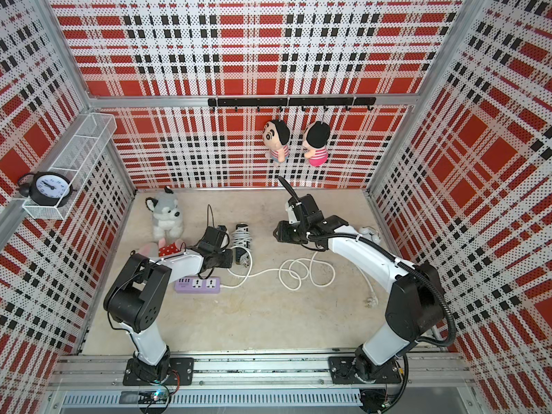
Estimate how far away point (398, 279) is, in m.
0.465
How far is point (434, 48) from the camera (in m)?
0.809
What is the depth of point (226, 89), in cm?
90.5
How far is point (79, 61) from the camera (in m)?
0.827
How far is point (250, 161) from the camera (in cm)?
118.3
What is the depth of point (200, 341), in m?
0.805
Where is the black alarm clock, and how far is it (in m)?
(54, 189), 0.654 m
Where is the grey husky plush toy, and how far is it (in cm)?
(167, 225), 99.7 cm
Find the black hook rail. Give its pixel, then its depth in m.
(326, 101), 0.909 m
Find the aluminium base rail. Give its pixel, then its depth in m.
(224, 382), 0.741 m
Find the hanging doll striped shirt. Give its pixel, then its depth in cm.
(276, 133), 92.9 cm
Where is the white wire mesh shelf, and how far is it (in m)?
(88, 137), 0.802 m
